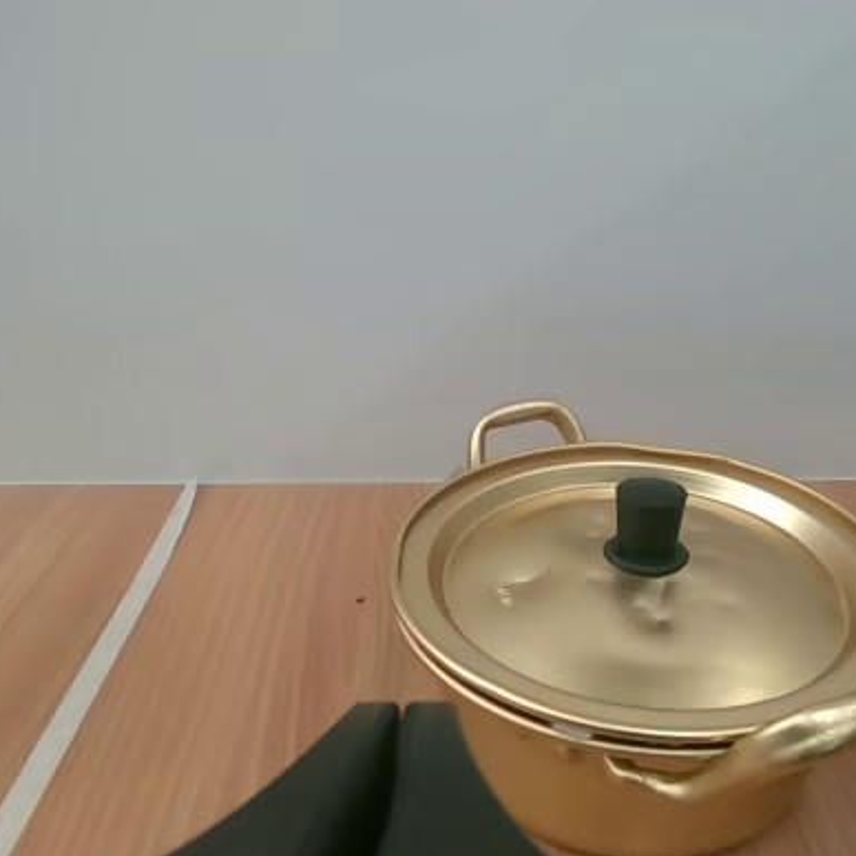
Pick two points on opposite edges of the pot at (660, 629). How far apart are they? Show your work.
Real size ≈ 18.7 cm
Edge pixels: (512, 408), (785, 811)
Size in pixels = √((785 − 512)² + (811 − 408)²) = 487 px
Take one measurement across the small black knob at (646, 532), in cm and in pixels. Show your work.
Real size ≈ 3.1 cm
Edge pixels: (646, 478), (646, 576)
Size in pixels = 576 − 478 = 98 px
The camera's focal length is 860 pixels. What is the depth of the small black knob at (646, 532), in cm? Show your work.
Distance = focal length × real size ÷ size in pixels = 860 × 3.1 ÷ 98 = 27.2 cm
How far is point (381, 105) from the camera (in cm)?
39.6
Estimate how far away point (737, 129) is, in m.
0.406
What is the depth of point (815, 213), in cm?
42.7
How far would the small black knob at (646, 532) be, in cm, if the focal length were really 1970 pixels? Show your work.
Distance = focal length × real size ÷ size in pixels = 1970 × 3.1 ÷ 98 = 62.3 cm
